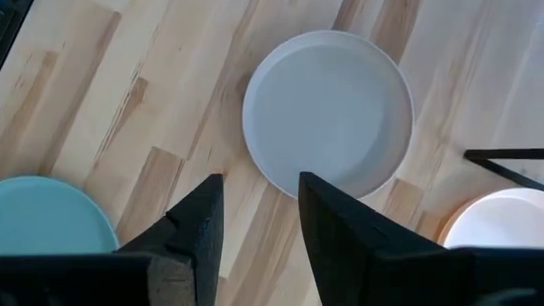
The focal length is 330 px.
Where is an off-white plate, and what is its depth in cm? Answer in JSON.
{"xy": [327, 116], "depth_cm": 36.6}
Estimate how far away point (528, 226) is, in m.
0.371
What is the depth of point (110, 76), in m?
0.355
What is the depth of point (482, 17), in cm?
38.0
